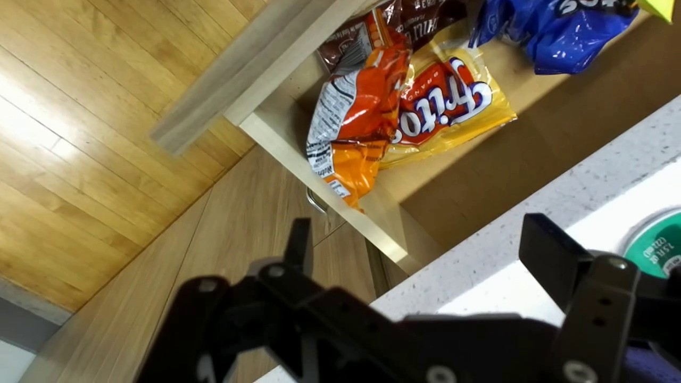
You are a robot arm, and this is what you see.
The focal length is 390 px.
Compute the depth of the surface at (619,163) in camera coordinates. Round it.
22 centimeters.
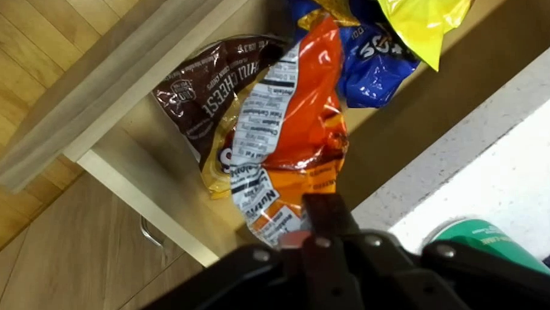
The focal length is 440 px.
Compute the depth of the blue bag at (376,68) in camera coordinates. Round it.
34 centimeters.
